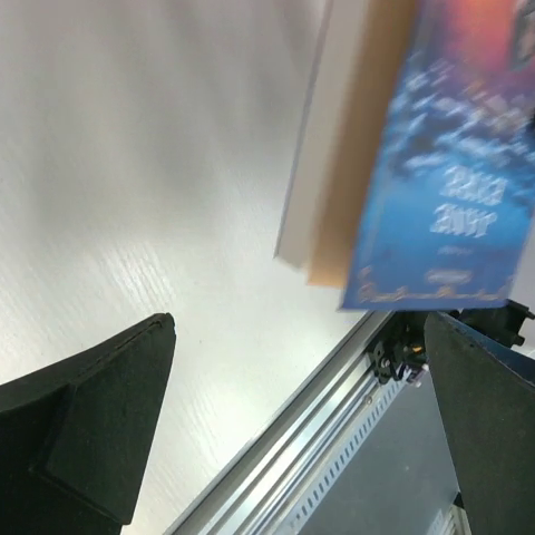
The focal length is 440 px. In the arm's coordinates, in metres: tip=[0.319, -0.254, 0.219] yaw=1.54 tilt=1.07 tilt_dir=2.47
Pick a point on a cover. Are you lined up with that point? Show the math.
Cover: at (461, 166)
Spot straight below the gripper: (77, 278)
Error right in the image ≈ 0.107 m
Error up in the image ≈ 0.063 m
Image right, in the arm's axes = (cos(yaw), sin(yaw)) = (cos(1.54), sin(1.54)) = (0.031, 1.000)
Image up, in the arm's axes = (-sin(yaw), cos(yaw)) = (-1.000, 0.031)
Move = error right · image right + error up · image up = 0.107 · (0.031, 1.000) + 0.063 · (-1.000, 0.031) = (-0.060, 0.109) m
Target = tip + move = (0.319, -0.254) + (-0.060, 0.109) = (0.259, -0.145) m
Distance to move = √((-0.060)² + 0.109²) = 0.124 m
Lined up (within 0.02 m)? 0.124 ≥ 0.02, so no
